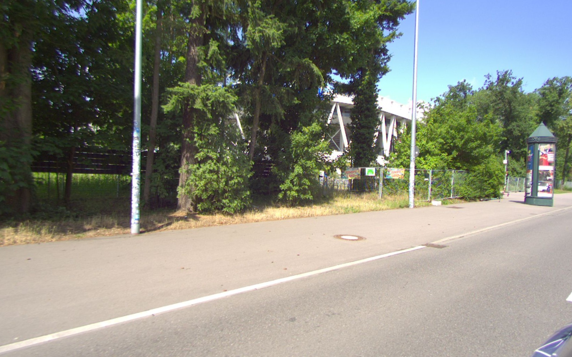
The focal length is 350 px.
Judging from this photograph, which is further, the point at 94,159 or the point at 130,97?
the point at 94,159

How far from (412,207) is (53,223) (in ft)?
51.5

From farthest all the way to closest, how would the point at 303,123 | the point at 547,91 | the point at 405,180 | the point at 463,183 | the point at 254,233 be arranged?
1. the point at 547,91
2. the point at 463,183
3. the point at 405,180
4. the point at 303,123
5. the point at 254,233

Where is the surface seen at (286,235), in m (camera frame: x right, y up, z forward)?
(0.01, -1.44, 9.10)

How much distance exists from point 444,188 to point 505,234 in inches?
491

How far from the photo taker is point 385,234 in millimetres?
9908

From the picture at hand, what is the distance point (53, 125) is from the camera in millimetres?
11063

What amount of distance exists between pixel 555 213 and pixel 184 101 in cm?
1875

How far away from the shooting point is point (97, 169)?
44.1 ft

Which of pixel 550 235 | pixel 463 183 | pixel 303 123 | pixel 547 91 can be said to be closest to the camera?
pixel 550 235

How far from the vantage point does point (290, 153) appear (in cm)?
1536

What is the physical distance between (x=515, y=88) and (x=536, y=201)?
133 ft

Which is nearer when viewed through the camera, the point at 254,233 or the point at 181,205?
the point at 254,233

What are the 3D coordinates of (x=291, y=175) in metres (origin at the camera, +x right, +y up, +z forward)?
(0.22, 0.11, 14.50)

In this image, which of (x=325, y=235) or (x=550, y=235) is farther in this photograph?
(x=550, y=235)

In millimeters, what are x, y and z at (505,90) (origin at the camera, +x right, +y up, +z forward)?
(35133, 13587, 57875)

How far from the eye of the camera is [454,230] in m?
11.5

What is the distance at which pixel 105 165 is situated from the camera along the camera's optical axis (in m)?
12.4

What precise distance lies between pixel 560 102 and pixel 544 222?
61053 mm

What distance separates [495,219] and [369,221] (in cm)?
609

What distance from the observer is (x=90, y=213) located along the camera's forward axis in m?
10.4

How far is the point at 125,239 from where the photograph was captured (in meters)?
7.73

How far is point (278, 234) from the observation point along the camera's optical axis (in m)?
9.13
